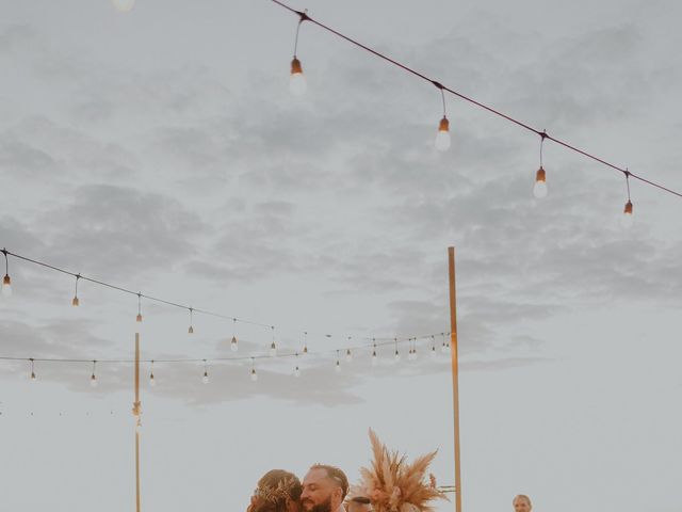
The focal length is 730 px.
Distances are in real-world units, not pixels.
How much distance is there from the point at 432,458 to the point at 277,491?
5.60ft

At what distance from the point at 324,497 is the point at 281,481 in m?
0.29

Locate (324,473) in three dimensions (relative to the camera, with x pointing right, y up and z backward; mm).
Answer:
(-103, -1356, -4551)

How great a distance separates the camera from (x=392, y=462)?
5.59m

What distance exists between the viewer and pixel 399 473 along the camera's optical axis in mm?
5578

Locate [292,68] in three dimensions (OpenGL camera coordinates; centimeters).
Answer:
(-36, 138, -538)

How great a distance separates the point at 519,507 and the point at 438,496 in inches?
194

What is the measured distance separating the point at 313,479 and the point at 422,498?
1.41m

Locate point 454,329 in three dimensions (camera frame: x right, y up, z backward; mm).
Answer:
(1535, -987, -9844)

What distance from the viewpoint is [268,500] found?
14.0ft

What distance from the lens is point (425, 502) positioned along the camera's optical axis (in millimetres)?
5586

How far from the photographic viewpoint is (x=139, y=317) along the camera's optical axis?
13.8 m

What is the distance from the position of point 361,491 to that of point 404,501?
13.2 inches

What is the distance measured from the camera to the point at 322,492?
4461 millimetres

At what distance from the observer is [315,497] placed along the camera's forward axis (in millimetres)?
4453

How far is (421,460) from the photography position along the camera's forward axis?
559cm

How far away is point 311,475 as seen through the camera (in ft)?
14.9
